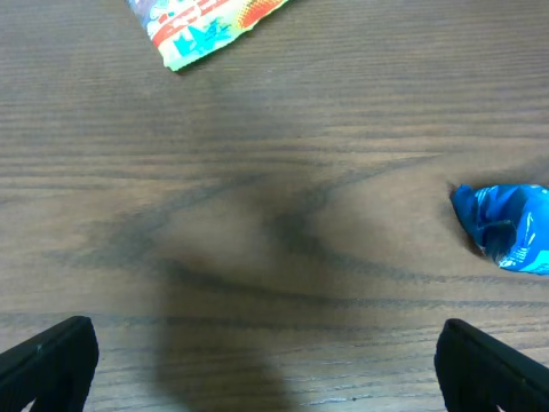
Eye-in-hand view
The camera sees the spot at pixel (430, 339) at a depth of 0.19 meters.
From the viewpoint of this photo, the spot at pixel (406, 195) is 0.22 meters away.
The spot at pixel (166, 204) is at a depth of 0.21 meters.
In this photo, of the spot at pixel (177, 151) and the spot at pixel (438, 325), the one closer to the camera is the spot at pixel (438, 325).
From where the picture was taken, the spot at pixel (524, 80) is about 0.24 meters away.
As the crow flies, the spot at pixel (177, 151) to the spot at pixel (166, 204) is 0.03 meters.
